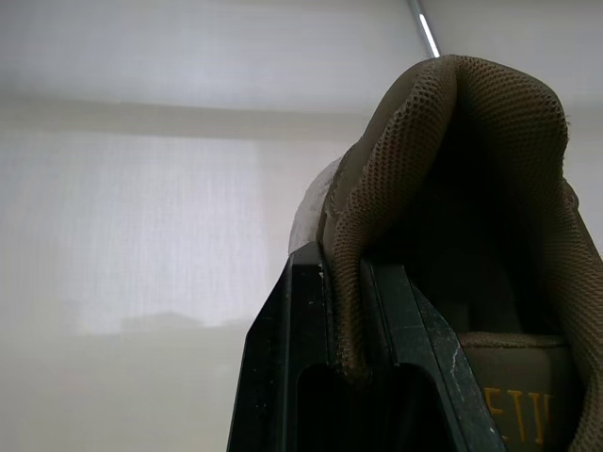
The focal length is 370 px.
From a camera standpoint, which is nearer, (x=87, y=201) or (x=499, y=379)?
(x=499, y=379)

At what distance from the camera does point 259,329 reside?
0.07 meters

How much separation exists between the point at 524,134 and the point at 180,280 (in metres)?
0.53

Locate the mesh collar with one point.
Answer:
[396,160]

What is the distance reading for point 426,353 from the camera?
0.204 feet

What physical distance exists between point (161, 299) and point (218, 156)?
26.6 cm

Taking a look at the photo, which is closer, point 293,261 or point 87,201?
point 293,261

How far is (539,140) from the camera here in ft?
0.25

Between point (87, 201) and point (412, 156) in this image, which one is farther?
point (87, 201)

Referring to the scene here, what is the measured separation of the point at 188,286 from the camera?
54.3 cm

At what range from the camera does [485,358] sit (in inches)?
3.30

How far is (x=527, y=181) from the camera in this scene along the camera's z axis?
8.2 cm

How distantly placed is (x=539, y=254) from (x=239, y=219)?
53.7cm

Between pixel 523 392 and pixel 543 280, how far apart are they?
0.089 ft

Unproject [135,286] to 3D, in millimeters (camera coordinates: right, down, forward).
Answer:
(-240, 86, 529)

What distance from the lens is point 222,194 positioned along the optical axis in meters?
0.62

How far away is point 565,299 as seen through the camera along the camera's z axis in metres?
0.09

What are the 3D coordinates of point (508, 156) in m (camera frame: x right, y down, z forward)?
(0.045, -0.015, 0.081)
